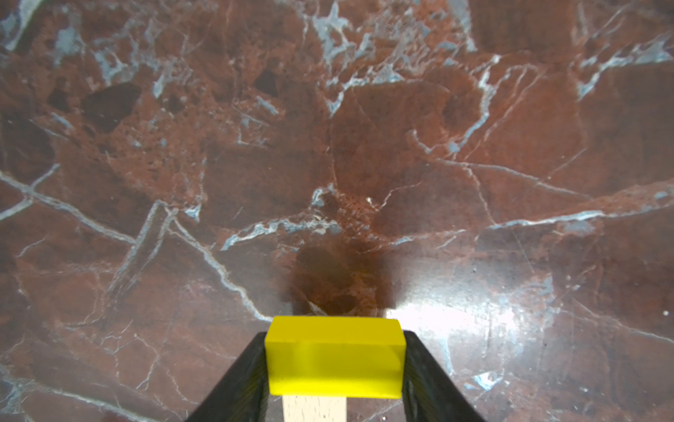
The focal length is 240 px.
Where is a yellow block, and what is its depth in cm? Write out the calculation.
Position in the image: (340, 356)
Opposite edges: (266, 354), (404, 358)
Apparent span = sqrt((404 - 266)^2 + (358 - 354)^2) = 138 px
Real span ≈ 5.0 cm
Depth = focal length * real span / apparent span = 240 * 5.0 / 138 = 8.7 cm
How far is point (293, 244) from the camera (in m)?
0.105
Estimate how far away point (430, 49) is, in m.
0.085
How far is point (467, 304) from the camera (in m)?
0.106
